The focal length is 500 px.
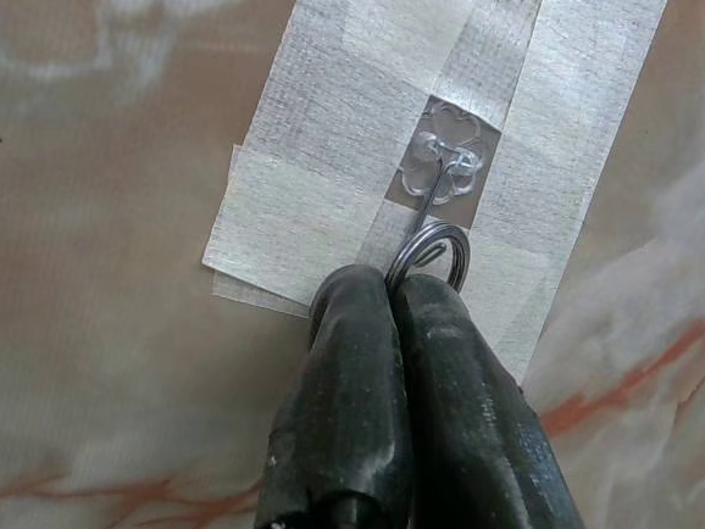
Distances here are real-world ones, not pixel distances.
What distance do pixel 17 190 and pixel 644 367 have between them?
0.635ft

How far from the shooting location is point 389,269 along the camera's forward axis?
114 millimetres

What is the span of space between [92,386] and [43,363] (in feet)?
0.037

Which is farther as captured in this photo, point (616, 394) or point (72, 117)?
point (616, 394)

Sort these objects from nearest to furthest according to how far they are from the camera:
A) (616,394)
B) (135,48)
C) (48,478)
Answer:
(135,48)
(48,478)
(616,394)

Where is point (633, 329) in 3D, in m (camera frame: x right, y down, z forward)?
(0.093, 0.022, 0.166)

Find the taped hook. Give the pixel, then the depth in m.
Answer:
[445,165], 0.117 m

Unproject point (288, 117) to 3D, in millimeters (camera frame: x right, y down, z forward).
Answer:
(-13, -31, 102)

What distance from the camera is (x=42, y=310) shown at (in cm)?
10.0

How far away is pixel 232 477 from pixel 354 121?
9.6 centimetres

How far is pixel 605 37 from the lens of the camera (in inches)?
4.68

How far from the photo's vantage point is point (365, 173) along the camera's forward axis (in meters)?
0.112

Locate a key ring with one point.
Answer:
[431, 250]

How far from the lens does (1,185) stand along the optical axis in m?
0.090

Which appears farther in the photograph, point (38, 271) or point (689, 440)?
point (689, 440)

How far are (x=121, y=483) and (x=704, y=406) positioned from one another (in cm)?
21.4

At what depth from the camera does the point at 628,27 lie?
0.394ft

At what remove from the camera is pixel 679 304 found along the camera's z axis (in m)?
0.169

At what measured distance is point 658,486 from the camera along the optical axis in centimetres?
21.4
